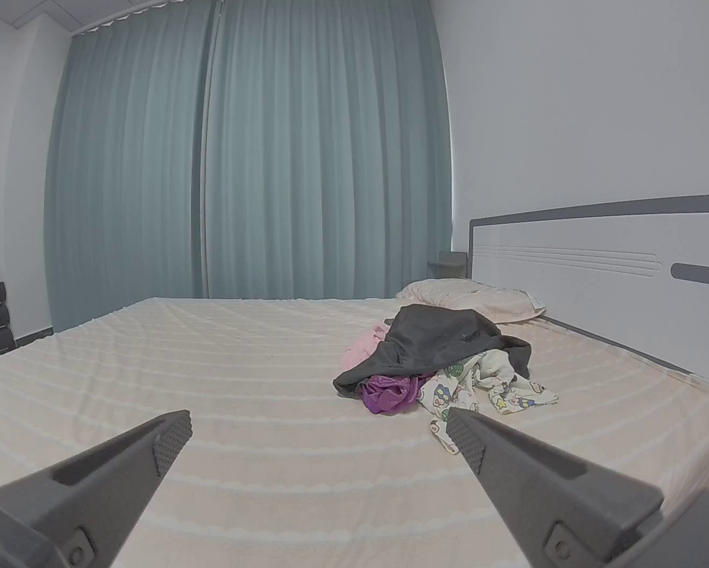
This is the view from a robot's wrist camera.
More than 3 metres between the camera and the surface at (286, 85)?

No

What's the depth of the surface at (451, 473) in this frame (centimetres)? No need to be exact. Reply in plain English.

The surface at (451, 473) is at a depth of 34 centimetres.

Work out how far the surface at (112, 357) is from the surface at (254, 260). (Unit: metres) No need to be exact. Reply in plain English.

The 3D distance between the surface at (112, 357) and the surface at (254, 260) comes to 1.20 metres.

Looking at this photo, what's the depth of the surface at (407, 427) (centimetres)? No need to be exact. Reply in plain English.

Along the camera's viewing axis, the surface at (407, 427) is 45 centimetres out.

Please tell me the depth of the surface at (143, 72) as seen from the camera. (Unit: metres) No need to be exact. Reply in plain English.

From the viewpoint of this photo, the surface at (143, 72) is 1.41 metres away.

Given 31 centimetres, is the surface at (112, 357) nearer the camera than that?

No

